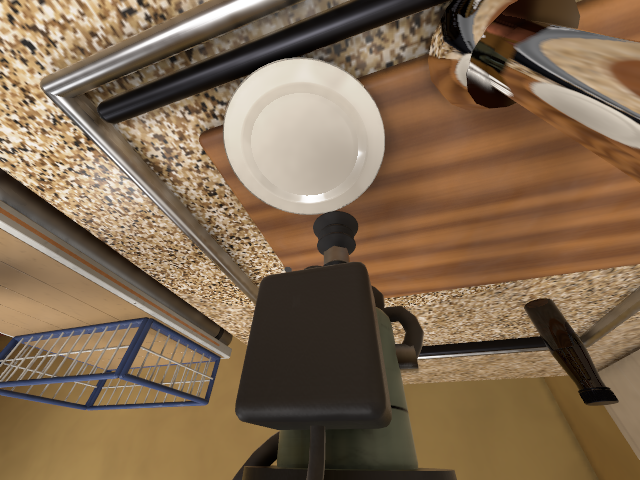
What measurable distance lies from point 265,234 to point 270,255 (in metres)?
0.078

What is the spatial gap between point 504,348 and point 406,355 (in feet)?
2.567

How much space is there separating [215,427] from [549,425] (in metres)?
2.042

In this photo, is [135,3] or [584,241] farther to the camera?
[584,241]

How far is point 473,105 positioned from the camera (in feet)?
0.587

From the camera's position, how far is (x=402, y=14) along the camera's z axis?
178 millimetres

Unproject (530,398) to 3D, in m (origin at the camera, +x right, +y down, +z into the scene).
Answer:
(1.186, 0.893, 1.378)

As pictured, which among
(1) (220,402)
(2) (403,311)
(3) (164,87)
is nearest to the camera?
(2) (403,311)

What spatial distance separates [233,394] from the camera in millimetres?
1864

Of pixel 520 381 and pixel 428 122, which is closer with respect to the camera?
pixel 428 122

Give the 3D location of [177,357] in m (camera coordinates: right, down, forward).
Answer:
(-0.401, 0.331, 0.689)

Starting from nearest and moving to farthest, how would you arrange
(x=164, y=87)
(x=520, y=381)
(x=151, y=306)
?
(x=164, y=87)
(x=151, y=306)
(x=520, y=381)

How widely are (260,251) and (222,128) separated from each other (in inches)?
8.32

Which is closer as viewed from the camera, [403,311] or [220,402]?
[403,311]

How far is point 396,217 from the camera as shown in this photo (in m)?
0.321

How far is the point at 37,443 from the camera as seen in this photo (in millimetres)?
2061

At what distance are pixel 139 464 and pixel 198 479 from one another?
522 millimetres

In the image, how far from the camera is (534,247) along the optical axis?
1.180 feet

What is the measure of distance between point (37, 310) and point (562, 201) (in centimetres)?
93.7

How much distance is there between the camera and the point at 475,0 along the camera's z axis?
149 mm

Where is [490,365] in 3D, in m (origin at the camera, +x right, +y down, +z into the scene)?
(0.582, 0.428, 0.834)

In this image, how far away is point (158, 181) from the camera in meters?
0.302

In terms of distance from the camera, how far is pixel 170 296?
56.3 centimetres
